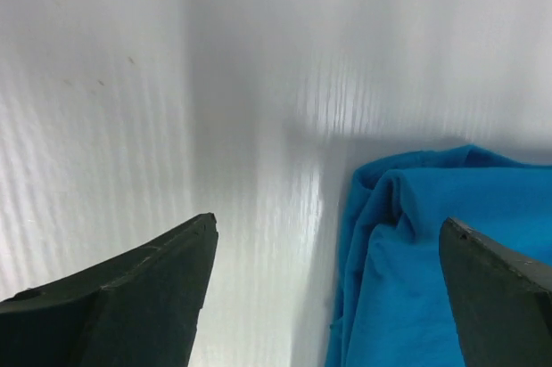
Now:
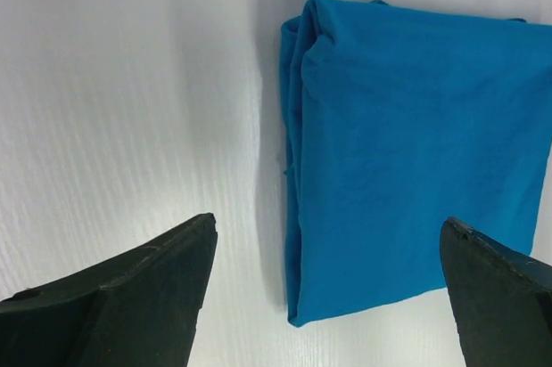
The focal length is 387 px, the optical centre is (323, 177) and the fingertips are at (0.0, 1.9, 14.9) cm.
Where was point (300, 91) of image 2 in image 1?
[364, 256]
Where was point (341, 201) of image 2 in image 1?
out of view
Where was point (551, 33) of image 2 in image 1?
out of view
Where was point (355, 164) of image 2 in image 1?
[412, 334]
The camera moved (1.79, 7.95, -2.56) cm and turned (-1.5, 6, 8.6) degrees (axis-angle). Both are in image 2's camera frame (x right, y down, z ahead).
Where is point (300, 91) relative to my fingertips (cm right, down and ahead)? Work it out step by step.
Same point in image 1: (364, 256)
Lens distortion: small
Without the rotation = (364, 256) rotated by (1.5, -6, -8.6) degrees = (334, 241)
Parallax in y = 241 − 91 = 150 px
Pixels from centre = 241 − 177 = 64 px
Depth = (focal length × move down − pixels from centre × move ahead) ÷ parallax = (387 × 7.95 − 64 × (-2.56)) ÷ 150 = (3076.65 − (-163.84)) ÷ 150 = 3240.49 ÷ 150 = 21.6 cm
Right of the camera = (x − centre x) × depth ÷ focal length = (300 − 323) × 21.6 ÷ 387 = -1.3 cm
Down from the camera = (y − centre y) × depth ÷ focal length = (91 − 177) × 21.6 ÷ 387 = -4.8 cm
From the fingertips = (right, down, depth) − fingertips = (-1.3, -4.8, 21.6) − (0.0, 1.9, 14.9) = (-1.3, -6.7, 6.7) cm
Would the fingertips close on that exact spot? no
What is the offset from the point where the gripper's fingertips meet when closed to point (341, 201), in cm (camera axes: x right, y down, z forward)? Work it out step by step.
Same point in image 1: out of view, so can't triangulate
Estimated depth ≈ 24.0 cm
Right of the camera = (x − centre x) × depth ÷ focal length = (341 − 323) × 24.0 ÷ 387 = 1.1 cm
Down from the camera = (y − centre y) × depth ÷ focal length = (201 − 177) × 24.0 ÷ 387 = 1.5 cm
From the fingertips = (right, down, depth) − fingertips = (1.1, 1.5, 24.0) − (0.0, 1.9, 14.9) = (1.1, -0.4, 9.1) cm
Would the fingertips close on that exact spot? no
